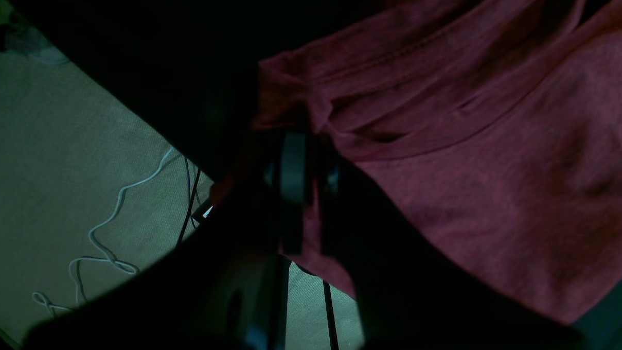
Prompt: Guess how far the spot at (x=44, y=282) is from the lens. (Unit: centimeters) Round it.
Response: 106 centimeters

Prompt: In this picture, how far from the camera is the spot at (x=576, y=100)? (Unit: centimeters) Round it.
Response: 14 centimeters

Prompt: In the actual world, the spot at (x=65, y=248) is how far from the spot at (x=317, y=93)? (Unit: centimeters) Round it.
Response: 131 centimeters

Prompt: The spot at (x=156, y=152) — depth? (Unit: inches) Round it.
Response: 36 inches

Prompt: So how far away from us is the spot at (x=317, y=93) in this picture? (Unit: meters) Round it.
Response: 0.12 meters

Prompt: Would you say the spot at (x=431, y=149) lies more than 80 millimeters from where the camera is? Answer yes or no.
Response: Yes

